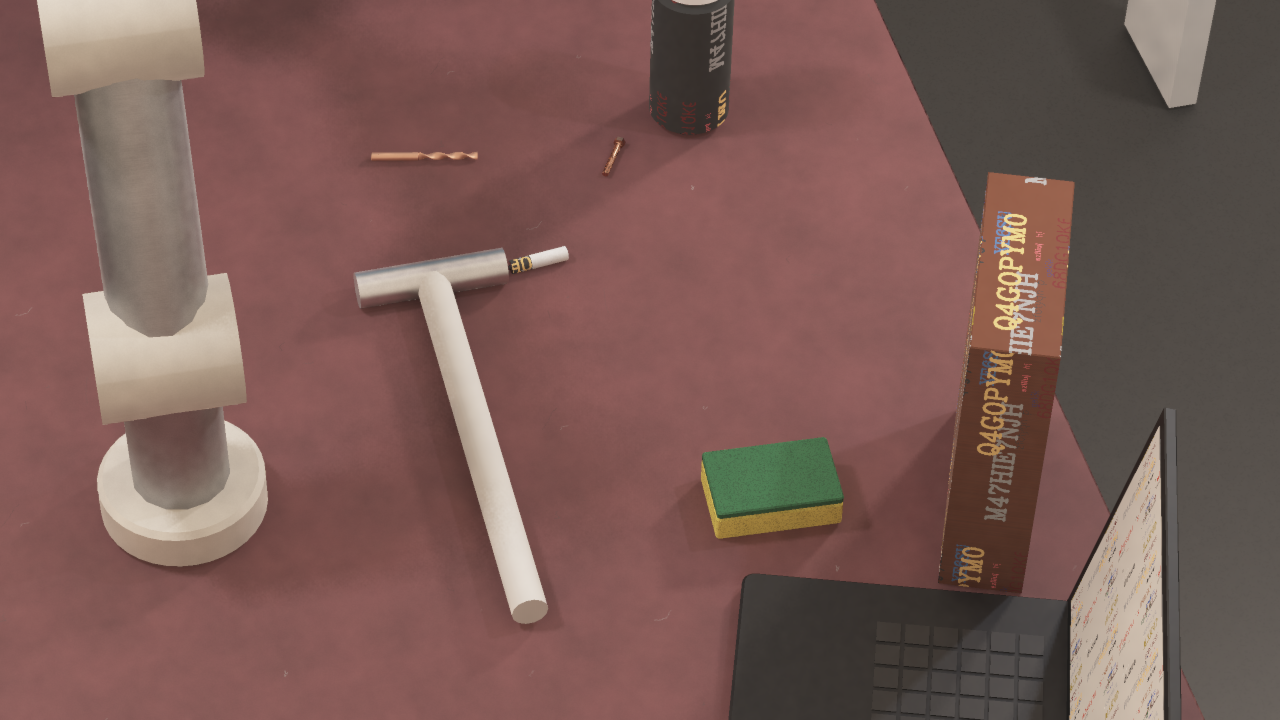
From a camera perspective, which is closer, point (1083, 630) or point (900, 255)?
point (1083, 630)

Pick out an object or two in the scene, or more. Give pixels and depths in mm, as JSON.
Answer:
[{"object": "sponge", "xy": [771, 487], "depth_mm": 2245}, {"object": "hammer", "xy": [468, 402], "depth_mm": 2296}]

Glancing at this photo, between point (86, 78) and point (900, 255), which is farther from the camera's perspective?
point (900, 255)

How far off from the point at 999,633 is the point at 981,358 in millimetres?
222

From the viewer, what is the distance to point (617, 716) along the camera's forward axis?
2.146 meters

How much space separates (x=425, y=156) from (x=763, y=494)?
431mm

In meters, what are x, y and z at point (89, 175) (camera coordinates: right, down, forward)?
(-0.346, -0.116, 2.060)

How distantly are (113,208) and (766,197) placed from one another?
1.960 feet

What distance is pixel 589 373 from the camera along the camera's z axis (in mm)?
2351

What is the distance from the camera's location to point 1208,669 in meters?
3.358

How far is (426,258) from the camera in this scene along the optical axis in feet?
7.959

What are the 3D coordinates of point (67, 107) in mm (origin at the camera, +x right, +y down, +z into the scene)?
(-441, -195, 2529)

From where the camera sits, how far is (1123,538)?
2086 mm

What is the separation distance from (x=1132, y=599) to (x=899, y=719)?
0.191 metres

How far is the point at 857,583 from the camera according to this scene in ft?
7.249

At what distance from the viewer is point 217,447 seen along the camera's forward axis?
86.33 inches

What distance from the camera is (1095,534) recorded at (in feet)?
7.408

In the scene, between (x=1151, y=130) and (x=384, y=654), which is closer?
(x=384, y=654)
